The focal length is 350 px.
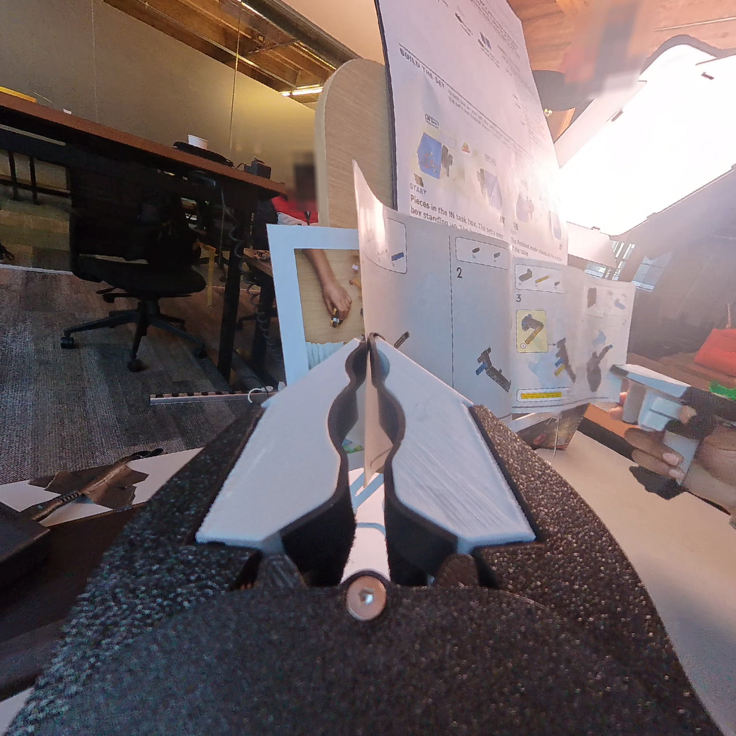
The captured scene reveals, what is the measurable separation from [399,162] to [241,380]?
196.0 centimetres

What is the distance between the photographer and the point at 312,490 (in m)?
0.07

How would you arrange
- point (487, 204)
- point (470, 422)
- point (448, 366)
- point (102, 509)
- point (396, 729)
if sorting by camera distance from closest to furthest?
1. point (396, 729)
2. point (470, 422)
3. point (448, 366)
4. point (487, 204)
5. point (102, 509)

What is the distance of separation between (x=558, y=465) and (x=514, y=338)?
413 millimetres

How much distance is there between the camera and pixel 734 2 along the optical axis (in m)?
2.70

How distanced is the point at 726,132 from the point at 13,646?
83.8cm

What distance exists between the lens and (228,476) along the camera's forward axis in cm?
7.6

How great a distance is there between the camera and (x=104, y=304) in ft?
8.25

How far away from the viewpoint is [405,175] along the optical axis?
8.16 inches

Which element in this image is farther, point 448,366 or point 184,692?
point 448,366

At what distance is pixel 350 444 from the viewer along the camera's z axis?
168 millimetres

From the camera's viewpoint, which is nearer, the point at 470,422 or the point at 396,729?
the point at 396,729

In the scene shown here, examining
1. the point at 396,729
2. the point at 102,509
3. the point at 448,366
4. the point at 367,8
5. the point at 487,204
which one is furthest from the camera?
the point at 367,8

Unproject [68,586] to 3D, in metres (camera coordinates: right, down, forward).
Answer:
(-0.208, 0.153, 0.243)

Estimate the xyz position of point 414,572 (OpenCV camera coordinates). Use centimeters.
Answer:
(4.1, 17.5, 29.2)

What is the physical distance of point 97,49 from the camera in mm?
2504

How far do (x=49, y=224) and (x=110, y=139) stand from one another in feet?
11.71

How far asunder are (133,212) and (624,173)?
2153 mm

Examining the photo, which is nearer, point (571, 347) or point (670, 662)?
point (670, 662)

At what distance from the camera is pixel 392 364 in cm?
11.6

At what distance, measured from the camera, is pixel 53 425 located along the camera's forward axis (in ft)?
4.38

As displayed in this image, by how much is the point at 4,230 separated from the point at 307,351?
449.0 cm

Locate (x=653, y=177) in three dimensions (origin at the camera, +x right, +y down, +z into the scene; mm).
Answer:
(430, -284, 522)
